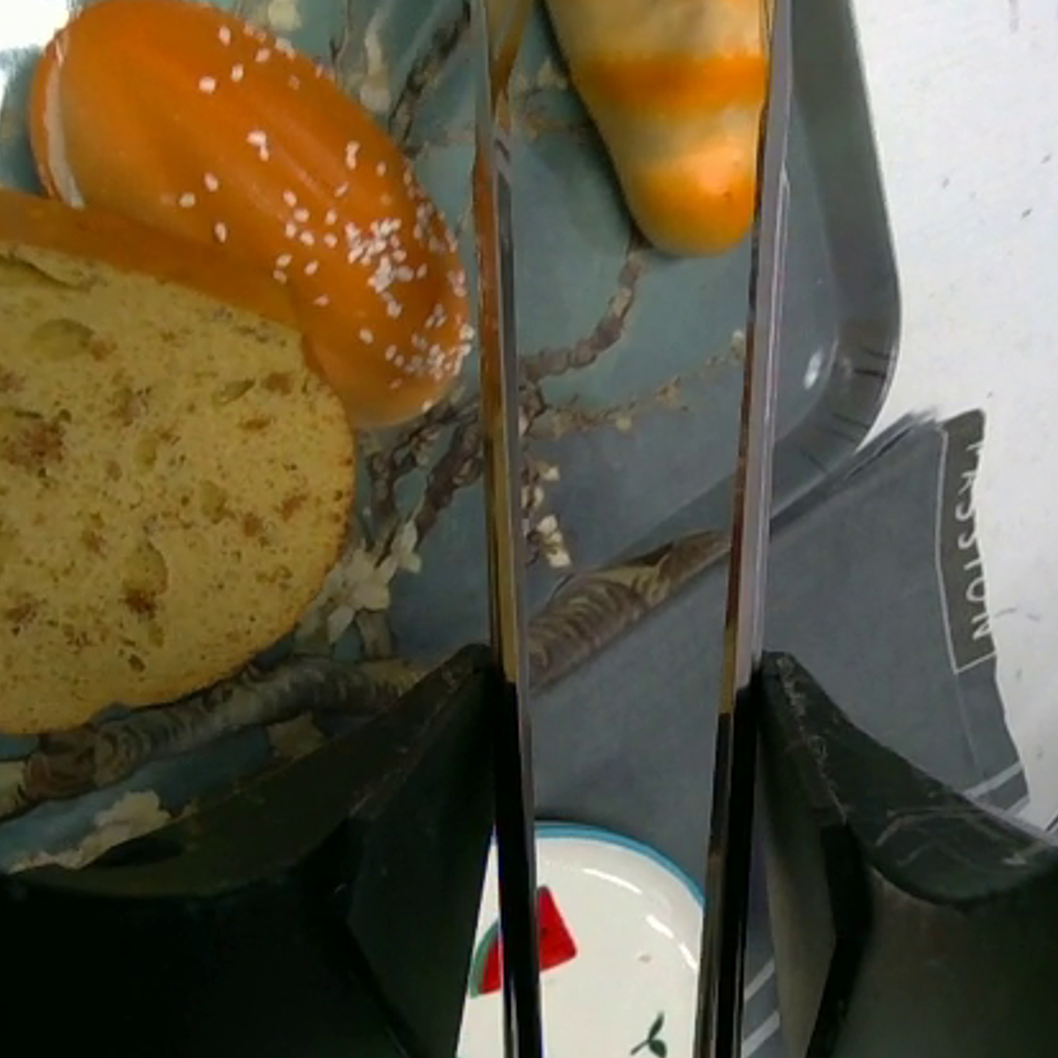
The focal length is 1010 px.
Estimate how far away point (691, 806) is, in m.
0.320
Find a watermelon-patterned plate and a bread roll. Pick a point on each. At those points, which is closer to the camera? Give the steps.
Watermelon-patterned plate: at (622, 918), depth ≈ 30.5 cm
Bread roll: at (111, 448), depth ≈ 14.4 cm
Depths: 14.4 < 30.5
Answer: bread roll
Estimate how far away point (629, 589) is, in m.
0.278
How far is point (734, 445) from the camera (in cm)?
29.7
